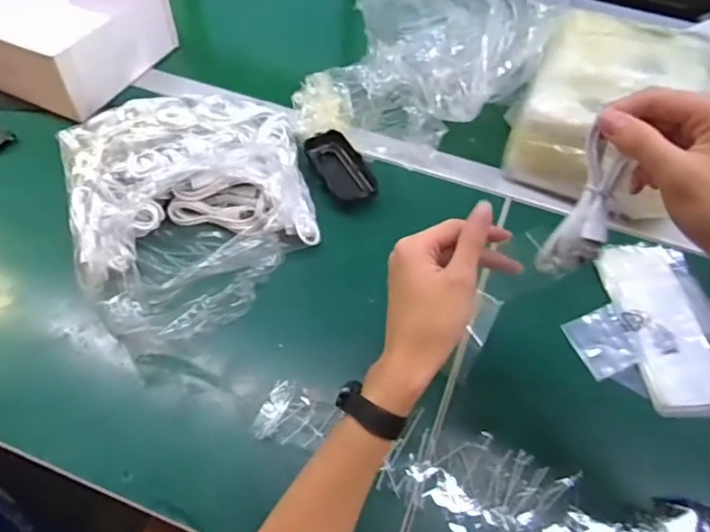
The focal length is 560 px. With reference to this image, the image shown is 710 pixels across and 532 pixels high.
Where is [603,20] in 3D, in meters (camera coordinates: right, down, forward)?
(0.289, -0.286, 0.654)

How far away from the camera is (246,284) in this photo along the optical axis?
55.7cm

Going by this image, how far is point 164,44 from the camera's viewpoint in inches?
30.55

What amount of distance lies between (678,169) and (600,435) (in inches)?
10.81

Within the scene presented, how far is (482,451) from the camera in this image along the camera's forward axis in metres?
0.48

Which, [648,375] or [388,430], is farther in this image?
[648,375]

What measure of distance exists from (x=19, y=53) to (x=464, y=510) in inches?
27.33

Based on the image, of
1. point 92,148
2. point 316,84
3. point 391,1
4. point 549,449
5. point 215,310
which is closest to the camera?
point 549,449

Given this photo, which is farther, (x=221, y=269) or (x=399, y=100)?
(x=399, y=100)

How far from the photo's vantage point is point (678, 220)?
1.068 feet

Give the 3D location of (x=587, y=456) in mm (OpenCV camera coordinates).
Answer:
(198, 162, 479)

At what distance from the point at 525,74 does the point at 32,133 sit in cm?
60.5

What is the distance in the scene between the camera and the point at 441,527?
1.481 feet

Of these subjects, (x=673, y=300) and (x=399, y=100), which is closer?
(x=673, y=300)

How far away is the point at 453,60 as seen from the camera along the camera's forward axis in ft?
2.14

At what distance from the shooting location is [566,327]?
1.822 feet

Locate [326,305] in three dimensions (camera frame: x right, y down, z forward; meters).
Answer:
(-0.032, 0.044, 0.631)

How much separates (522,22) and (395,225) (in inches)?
10.62

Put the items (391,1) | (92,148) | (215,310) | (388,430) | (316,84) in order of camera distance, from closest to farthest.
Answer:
(388,430), (215,310), (92,148), (316,84), (391,1)

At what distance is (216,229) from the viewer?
2.014 feet

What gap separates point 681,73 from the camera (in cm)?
61.0

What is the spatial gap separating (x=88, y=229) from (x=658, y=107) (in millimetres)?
505

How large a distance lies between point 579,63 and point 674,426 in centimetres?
38.4
